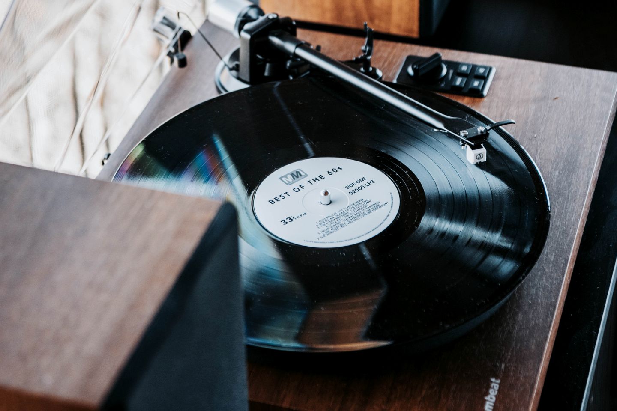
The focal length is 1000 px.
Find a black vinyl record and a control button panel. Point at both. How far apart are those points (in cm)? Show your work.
Black vinyl record: pixel (382, 225), depth ≈ 66.1 cm
Control button panel: pixel (446, 75), depth ≈ 84.6 cm
Offset in the image plane ≈ 14.0 cm
Depth offset = 84.6 - 66.1 = 18.5 cm
Total distance = √(offset in the image plane² + depth offset²) = √(14.0² + 18.5²) = 23.2 cm
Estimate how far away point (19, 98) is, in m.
0.61
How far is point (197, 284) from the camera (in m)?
0.36
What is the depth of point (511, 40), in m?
1.03
